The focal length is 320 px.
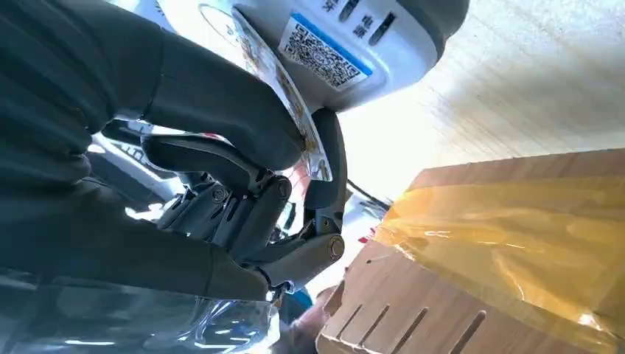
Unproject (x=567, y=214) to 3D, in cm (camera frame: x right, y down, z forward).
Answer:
(7.9, 1.1, 9.8)

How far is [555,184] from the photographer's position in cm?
10.8

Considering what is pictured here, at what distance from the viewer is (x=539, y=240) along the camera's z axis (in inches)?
3.93

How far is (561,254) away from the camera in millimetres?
91

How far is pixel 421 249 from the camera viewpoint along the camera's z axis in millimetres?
155

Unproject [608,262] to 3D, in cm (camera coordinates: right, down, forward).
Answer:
(7.4, 2.1, 8.0)

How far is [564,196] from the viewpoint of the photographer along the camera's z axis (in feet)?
0.335

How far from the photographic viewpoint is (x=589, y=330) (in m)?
0.075

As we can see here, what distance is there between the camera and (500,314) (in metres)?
0.097

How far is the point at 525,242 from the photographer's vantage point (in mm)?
105

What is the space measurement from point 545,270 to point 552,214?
0.020 metres

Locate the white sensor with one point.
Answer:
[346, 44]
